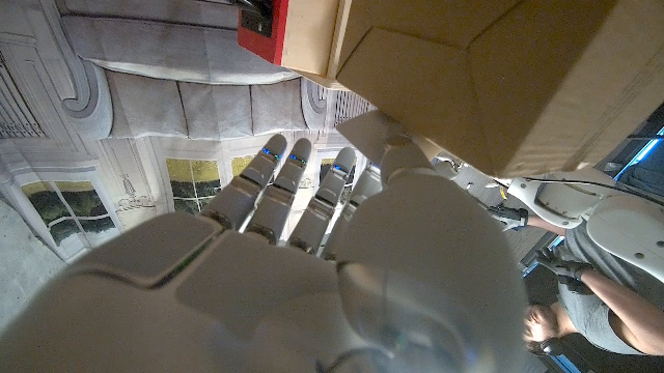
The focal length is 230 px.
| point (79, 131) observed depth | 582 millimeters |
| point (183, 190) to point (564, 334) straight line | 1881 millimeters |
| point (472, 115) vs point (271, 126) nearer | point (472, 115) |
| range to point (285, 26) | 246 millimeters |
